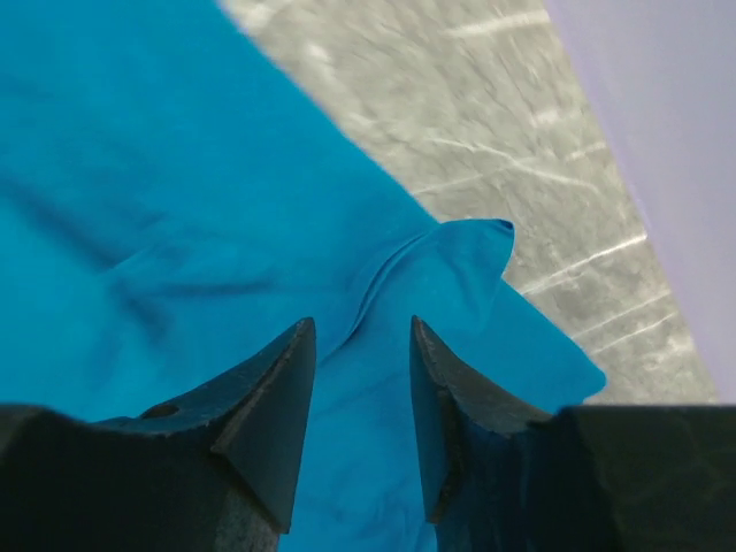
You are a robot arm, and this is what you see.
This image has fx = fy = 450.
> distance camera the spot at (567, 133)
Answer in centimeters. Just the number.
26.2
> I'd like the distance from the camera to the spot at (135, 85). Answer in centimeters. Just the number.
18.5
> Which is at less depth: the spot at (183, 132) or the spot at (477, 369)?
spot at (183, 132)
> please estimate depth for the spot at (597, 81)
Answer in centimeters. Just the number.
26.3
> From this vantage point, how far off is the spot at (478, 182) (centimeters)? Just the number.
24.9
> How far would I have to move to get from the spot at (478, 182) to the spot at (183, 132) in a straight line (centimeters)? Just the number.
15.0
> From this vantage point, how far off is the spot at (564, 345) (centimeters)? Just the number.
25.8
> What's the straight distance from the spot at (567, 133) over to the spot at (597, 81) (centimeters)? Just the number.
3.6
